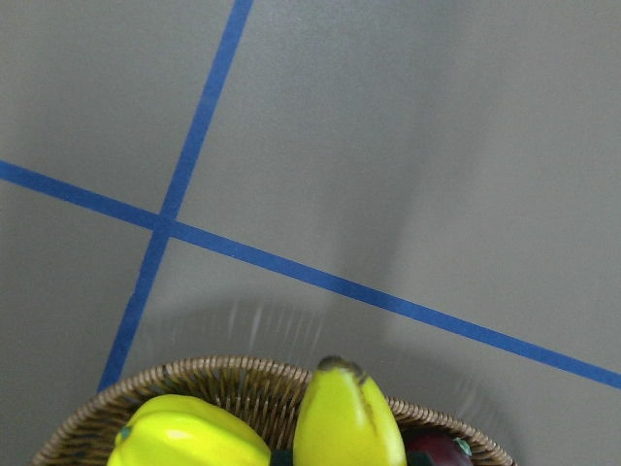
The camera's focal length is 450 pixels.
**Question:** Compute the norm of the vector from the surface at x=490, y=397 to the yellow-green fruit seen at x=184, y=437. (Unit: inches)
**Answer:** Roughly 8 in in a straight line.

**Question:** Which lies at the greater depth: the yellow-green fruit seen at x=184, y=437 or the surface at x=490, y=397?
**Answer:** It would be the surface at x=490, y=397.

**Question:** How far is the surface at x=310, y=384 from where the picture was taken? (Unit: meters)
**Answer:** About 0.20 m.

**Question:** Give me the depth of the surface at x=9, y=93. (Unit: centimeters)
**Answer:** I'd say 25 cm.

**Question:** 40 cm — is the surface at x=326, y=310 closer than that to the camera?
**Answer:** yes

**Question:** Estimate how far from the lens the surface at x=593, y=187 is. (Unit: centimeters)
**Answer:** 31 cm.

